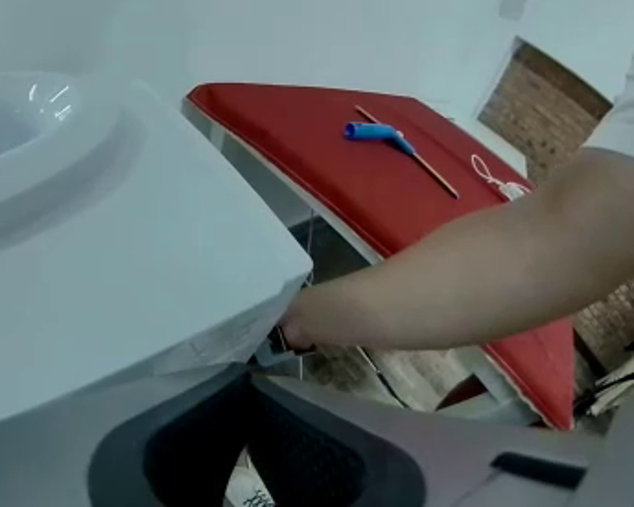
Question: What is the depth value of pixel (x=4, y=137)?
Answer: The camera is 9.1 cm from pixel (x=4, y=137).

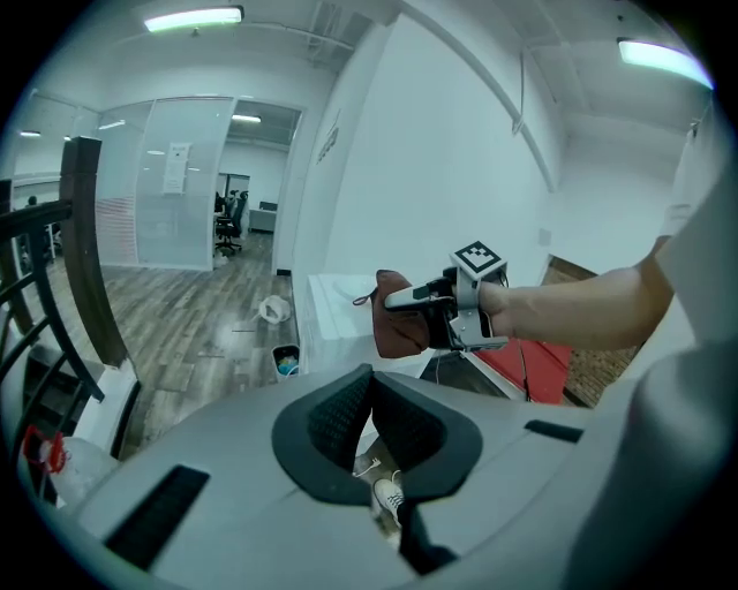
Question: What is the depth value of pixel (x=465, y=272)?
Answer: The camera is 22.5 cm from pixel (x=465, y=272).

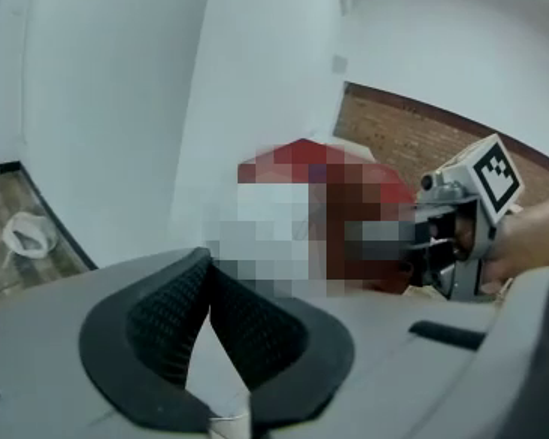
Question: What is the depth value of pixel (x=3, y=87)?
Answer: The camera is 71.1 cm from pixel (x=3, y=87).

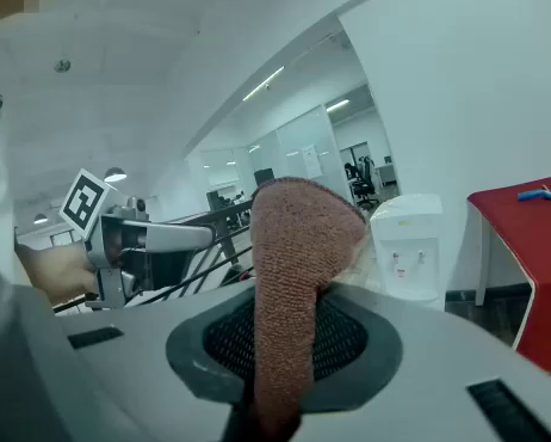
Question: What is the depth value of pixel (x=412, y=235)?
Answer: The camera is 61.2 cm from pixel (x=412, y=235).

